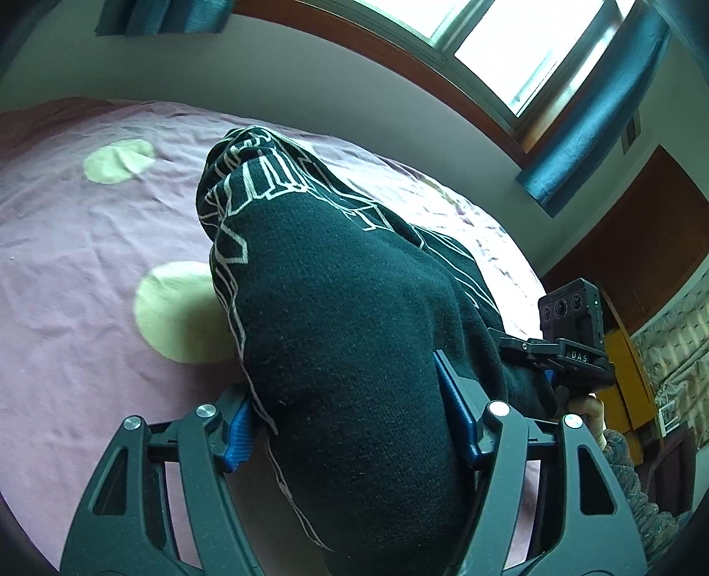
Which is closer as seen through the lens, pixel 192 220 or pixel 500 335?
pixel 500 335

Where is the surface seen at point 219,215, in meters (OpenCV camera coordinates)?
(-0.070, -0.039, 0.126)

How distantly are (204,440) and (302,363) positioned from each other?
1.59 inches

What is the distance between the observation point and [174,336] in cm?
18.0

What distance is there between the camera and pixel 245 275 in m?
0.099

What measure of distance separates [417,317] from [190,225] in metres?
0.249

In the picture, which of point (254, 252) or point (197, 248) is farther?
point (197, 248)

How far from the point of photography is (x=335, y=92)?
0.541m

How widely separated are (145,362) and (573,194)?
4.776ft

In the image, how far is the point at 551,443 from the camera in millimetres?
63

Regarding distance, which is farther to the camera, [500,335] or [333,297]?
[500,335]

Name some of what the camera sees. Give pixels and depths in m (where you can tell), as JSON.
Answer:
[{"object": "dark green knit sweater", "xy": [337, 319], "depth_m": 0.090}, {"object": "brown door", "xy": [629, 248]}, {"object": "pink bed sheet", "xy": [67, 275]}]

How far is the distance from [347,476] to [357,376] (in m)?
0.034

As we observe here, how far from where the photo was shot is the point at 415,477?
0.228ft

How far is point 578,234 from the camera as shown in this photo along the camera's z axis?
179.0cm

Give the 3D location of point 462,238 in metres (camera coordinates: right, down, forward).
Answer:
(0.242, -0.114, 0.567)

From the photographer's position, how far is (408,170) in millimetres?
618

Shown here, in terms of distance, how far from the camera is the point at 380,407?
0.079 metres
